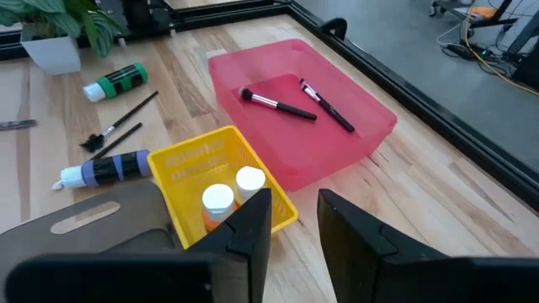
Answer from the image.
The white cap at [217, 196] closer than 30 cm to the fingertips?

Yes

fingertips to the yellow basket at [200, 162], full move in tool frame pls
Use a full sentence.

Go 10.2 cm to the left, 8.4 cm down and 23.7 cm forward.

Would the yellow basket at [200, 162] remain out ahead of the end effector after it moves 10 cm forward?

Yes

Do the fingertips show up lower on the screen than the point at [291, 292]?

No.

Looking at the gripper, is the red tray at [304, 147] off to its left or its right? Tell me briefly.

Confirmed: right.

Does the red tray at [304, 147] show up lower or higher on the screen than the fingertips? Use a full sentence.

In the photo, the red tray at [304, 147] appears higher than the fingertips.

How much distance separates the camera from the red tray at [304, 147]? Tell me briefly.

42.0 cm, roughly.

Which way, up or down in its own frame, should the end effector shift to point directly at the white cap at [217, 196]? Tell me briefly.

It's down.

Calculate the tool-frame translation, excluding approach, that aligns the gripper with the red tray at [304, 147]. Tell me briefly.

Move 4.1 cm to the right and 8.6 cm down.

